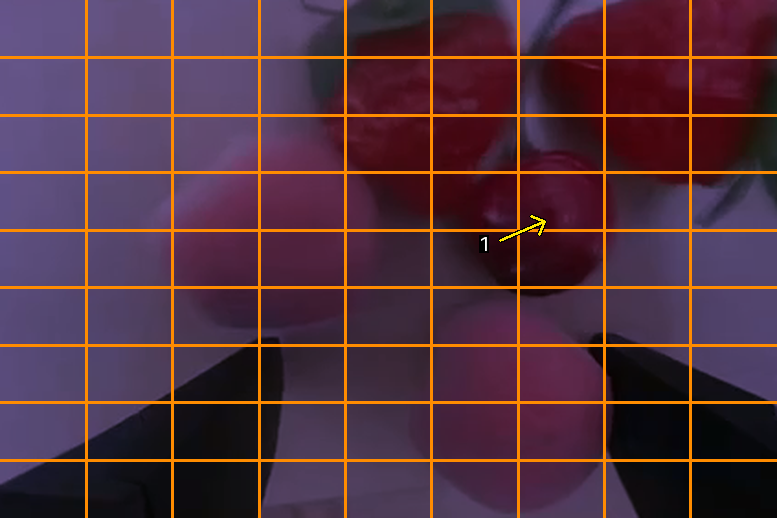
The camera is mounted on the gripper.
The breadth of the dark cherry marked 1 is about 24 mm.
